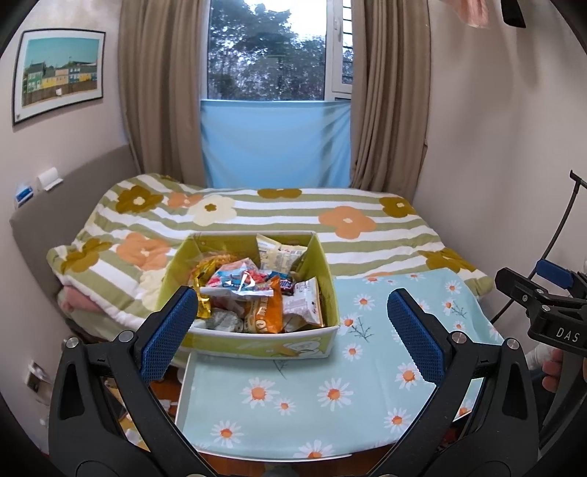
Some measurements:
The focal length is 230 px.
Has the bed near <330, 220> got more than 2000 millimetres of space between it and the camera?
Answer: No
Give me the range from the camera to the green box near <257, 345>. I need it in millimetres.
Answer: 316 millimetres
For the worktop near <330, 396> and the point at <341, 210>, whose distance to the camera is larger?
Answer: The point at <341, 210>
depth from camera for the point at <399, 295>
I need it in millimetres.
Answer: 102 millimetres
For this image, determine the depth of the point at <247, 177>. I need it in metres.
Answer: 1.653 metres
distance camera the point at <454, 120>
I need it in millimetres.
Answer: 943 millimetres
